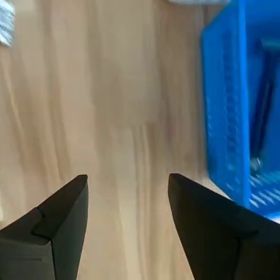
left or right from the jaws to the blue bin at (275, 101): right
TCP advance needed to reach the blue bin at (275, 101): 5 in
